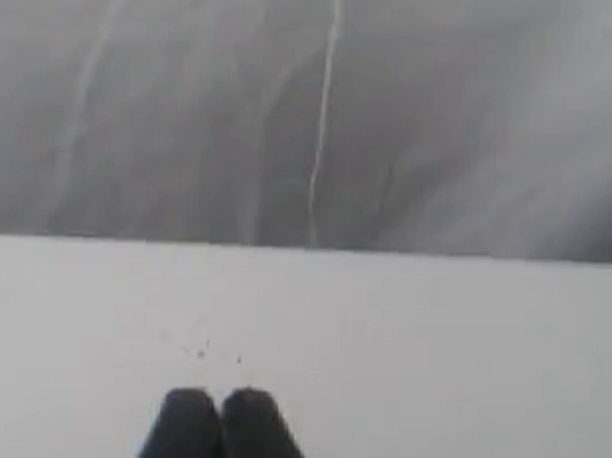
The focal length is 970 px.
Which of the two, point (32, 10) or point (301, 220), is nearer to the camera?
point (32, 10)

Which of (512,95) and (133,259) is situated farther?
(512,95)

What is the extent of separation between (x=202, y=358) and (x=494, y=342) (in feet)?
0.48

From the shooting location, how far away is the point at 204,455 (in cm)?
9.7

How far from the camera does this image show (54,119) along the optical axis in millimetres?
548

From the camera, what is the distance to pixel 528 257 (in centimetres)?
63.3

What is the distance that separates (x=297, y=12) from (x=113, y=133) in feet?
0.42

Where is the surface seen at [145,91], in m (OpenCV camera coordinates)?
(-0.091, -0.078, 0.543)

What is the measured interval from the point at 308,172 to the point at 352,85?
61 millimetres

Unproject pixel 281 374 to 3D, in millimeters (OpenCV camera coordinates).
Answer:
(-11, 66, 447)

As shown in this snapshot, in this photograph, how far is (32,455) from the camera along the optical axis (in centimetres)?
38.6

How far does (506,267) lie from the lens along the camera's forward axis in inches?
21.25

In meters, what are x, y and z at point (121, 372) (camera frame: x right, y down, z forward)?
(-0.082, 0.064, 0.429)

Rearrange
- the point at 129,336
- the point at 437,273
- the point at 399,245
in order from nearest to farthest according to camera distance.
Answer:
the point at 129,336 → the point at 437,273 → the point at 399,245

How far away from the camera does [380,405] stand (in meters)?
0.44

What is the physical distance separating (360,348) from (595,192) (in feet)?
0.70

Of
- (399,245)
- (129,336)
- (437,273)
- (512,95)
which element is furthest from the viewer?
(399,245)

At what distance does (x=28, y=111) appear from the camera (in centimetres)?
54.4

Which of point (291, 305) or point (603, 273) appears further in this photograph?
point (603, 273)

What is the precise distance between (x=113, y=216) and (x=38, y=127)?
7.4 cm

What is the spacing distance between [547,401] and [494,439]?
3.9 centimetres

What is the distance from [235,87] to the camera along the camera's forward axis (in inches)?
21.53

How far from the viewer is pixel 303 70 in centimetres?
54.5
